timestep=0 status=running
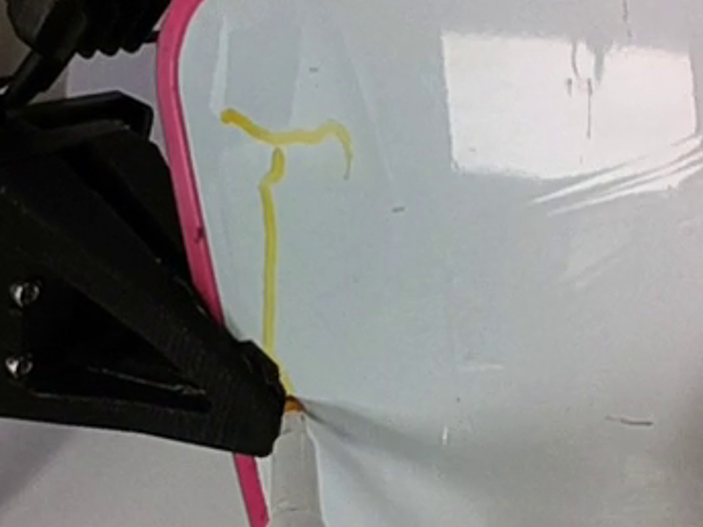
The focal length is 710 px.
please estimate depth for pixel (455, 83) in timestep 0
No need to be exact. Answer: ~104 mm
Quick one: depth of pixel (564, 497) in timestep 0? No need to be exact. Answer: ~116 mm
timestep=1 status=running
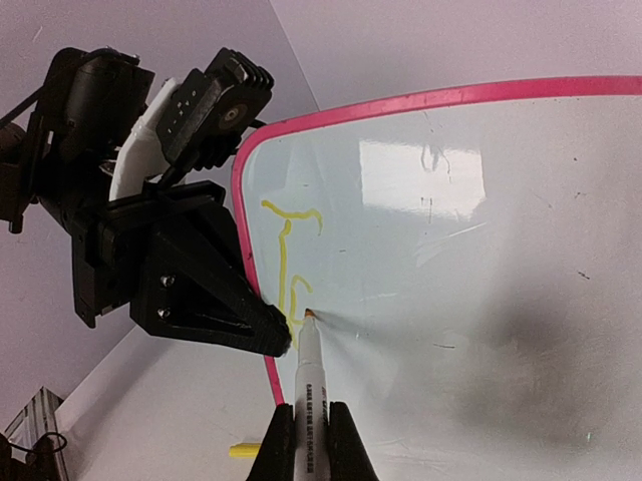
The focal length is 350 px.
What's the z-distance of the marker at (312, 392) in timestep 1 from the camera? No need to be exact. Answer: ~99 mm
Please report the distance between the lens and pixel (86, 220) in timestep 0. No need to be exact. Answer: ~142 mm
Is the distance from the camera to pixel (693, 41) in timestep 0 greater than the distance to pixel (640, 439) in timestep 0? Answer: no
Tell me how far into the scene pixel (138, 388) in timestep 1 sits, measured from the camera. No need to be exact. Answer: ~409 mm
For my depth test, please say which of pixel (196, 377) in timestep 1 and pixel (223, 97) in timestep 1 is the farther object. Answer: pixel (196, 377) in timestep 1
